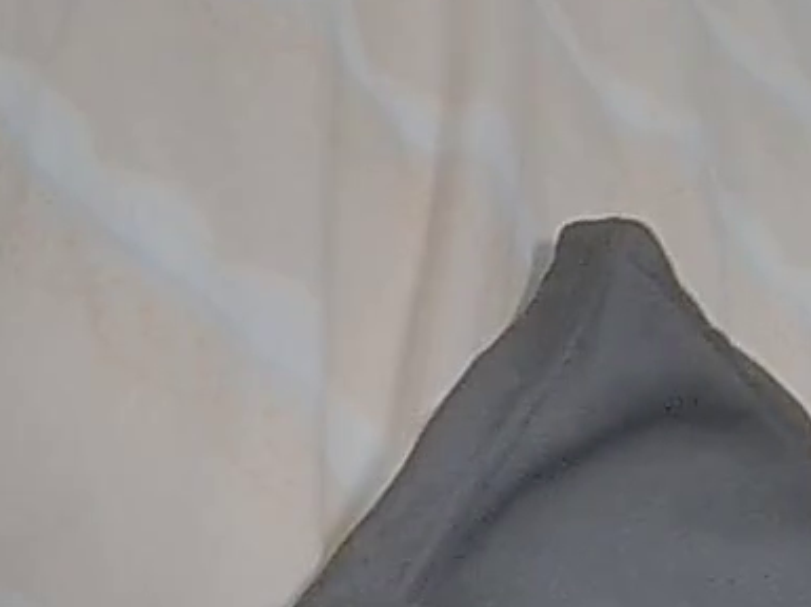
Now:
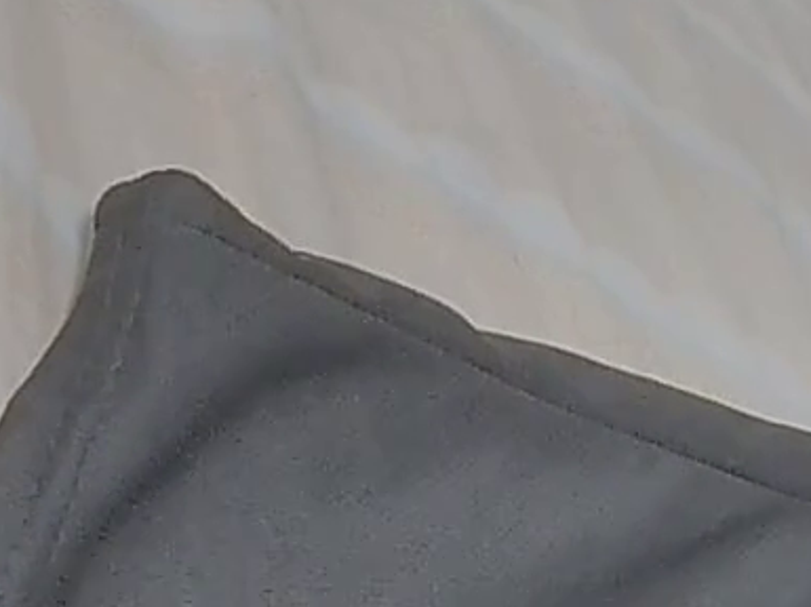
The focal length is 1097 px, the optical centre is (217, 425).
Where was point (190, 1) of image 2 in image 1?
[639, 97]
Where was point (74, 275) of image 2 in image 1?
[530, 283]
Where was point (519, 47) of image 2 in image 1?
out of view
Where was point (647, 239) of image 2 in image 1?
out of view
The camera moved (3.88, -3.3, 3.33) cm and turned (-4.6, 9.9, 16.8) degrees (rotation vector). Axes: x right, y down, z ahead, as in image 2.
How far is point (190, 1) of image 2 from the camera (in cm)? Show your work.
Match in image 1: (639, 97)
Lens distortion: too large to triangulate
Estimated depth ≈ 24.9 cm
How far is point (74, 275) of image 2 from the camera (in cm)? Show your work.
Match in image 1: (530, 283)
Lens distortion: small
With the camera's turn undone = (530, 283) rotated by (4.6, -9.9, -16.8) degrees = (273, 142)
Shift in x = 273 - 74 = 199 px
Pixels from centre = 273 - 217 = 56 px
Depth = (focal length · move right - pixels from centre · move ahead) / shift = (1097 · 3.88 - 56 · 3.33) / 199 = (4256.36 - 186.48) / 199 = 4069.88 / 199 = 20.5 cm
